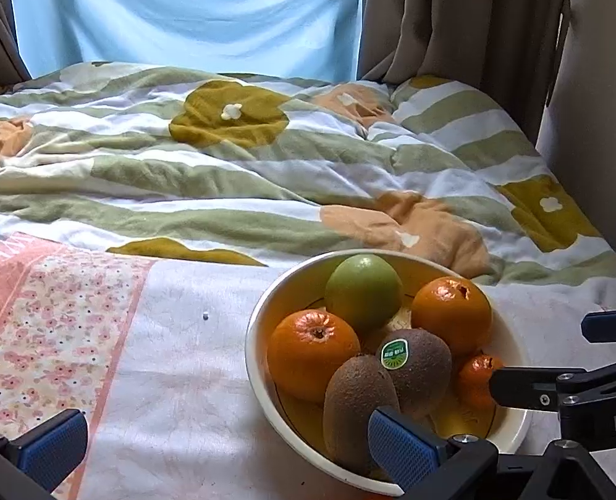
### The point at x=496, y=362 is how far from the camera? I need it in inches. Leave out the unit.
11.5

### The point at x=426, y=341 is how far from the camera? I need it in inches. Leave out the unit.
11.1

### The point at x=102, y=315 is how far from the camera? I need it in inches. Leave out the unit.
13.0

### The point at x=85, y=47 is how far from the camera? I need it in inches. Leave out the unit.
53.7

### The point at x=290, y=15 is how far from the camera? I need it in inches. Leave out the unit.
54.1

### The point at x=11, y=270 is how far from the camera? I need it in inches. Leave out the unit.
14.0

